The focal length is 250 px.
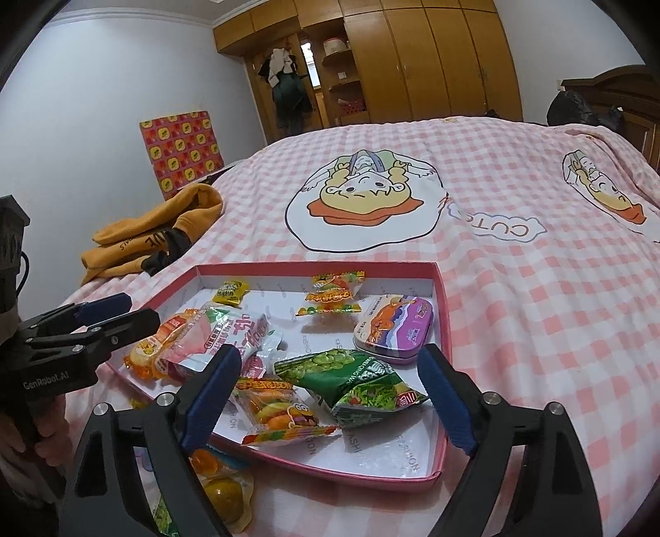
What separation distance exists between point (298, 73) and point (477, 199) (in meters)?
2.973

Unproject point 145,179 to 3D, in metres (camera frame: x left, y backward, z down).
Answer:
(1.395, -1.439, -0.738)

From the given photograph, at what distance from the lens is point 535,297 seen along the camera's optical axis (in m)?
0.165

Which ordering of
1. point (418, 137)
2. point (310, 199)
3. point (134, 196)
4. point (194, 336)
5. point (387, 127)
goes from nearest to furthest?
point (194, 336) < point (310, 199) < point (418, 137) < point (387, 127) < point (134, 196)

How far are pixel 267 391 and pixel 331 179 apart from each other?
1.453ft

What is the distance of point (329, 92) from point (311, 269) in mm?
3053

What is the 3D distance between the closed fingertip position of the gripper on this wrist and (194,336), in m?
0.102

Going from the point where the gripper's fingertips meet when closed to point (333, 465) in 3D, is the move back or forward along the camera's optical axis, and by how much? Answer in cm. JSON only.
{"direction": "back", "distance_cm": 2.6}

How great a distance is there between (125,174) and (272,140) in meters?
2.228

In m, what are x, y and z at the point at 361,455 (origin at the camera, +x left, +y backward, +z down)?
(-0.016, -0.106, 0.091)

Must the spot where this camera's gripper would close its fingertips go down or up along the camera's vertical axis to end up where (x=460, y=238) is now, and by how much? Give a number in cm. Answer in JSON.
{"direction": "up", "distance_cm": 7.7}

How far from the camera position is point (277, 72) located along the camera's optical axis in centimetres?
214.3

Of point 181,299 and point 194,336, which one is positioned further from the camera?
point 181,299

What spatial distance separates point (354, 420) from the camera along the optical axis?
10.8 cm

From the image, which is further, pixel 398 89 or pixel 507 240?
pixel 398 89

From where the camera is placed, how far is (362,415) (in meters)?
0.108

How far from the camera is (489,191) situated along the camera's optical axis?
350 millimetres

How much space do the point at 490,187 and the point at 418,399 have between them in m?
0.400

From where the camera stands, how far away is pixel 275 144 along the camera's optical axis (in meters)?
0.729

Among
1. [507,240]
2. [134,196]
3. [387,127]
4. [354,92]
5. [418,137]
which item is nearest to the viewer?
[507,240]

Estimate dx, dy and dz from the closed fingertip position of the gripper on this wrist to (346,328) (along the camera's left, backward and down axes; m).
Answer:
(-0.012, -0.067, 0.003)

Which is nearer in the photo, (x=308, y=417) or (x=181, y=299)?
(x=308, y=417)

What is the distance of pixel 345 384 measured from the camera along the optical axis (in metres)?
0.115

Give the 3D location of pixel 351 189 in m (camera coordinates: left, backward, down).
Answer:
(-0.039, -0.442, -0.159)

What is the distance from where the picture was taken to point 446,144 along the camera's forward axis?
0.465 metres

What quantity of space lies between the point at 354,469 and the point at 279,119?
3286mm

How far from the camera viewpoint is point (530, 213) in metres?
0.269
